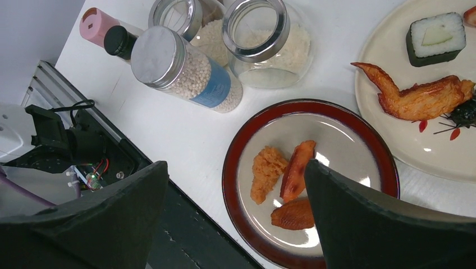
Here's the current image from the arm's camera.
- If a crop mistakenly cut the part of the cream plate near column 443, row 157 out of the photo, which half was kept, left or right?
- left
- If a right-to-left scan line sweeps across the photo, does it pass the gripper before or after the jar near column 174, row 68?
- before
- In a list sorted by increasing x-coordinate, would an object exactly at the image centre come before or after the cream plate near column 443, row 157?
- before
